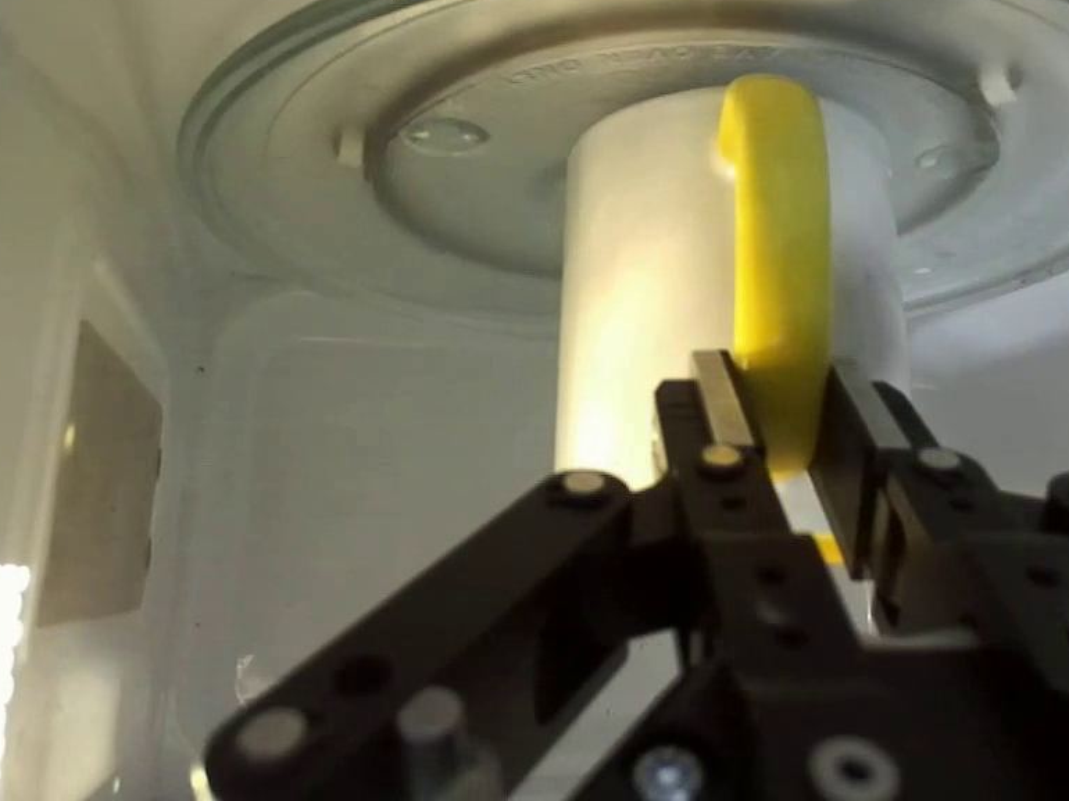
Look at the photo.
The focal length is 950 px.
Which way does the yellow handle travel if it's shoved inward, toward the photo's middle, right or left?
left
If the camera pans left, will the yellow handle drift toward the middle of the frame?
no
